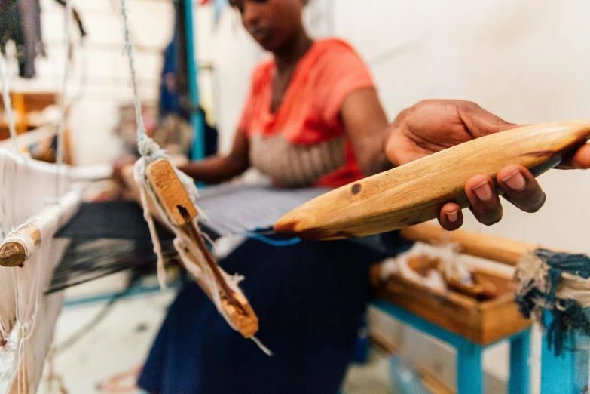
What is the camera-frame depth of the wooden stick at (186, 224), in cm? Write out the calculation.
Edge pixels: (148, 163), (254, 334)
Physical size across the view ~ 18.0 cm
Apparent size = sqrt((254 - 148)**2 + (334 - 163)**2) = 201 px
Focal length ~ 350 px
Distance = focal length * physical size / apparent size = 350 * 18.0 / 201 = 31.3 cm
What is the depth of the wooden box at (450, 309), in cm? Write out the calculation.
Edge pixels: (374, 295), (514, 299)
Physical size across the view ~ 24.6 cm
Apparent size = sqrt((514 - 374)**2 + (299 - 295)**2) = 140 px
Distance = focal length * physical size / apparent size = 350 * 24.6 / 140 = 61.5 cm
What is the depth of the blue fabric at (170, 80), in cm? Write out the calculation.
Edge pixels: (173, 34), (173, 114)
Physical size across the view ~ 36.2 cm
Apparent size = 114 - 34 = 80 px
Distance = focal length * physical size / apparent size = 350 * 36.2 / 80 = 158.4 cm
